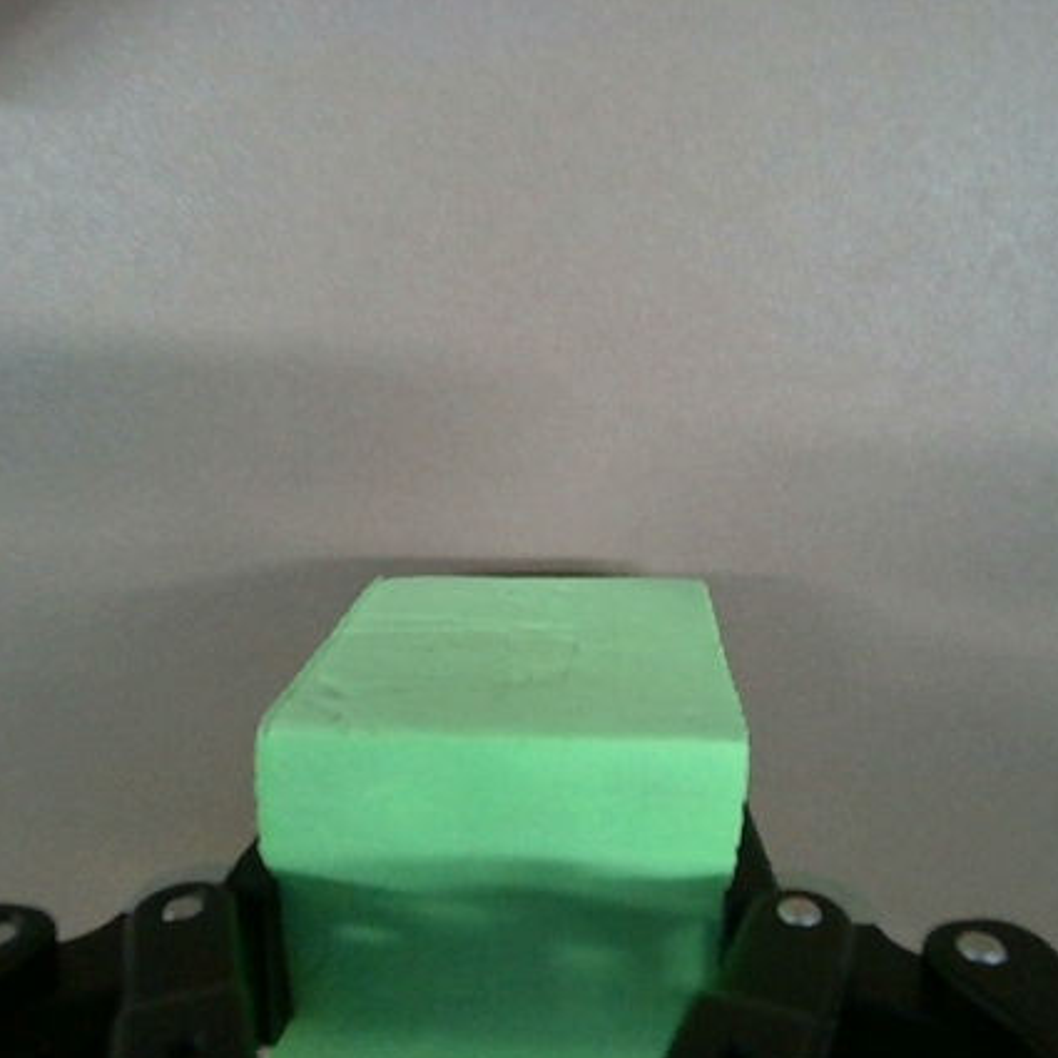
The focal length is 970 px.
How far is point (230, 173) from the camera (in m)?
0.183
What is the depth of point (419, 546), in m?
0.196
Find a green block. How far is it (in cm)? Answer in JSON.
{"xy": [504, 765], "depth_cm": 12.6}
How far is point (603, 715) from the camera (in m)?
0.131
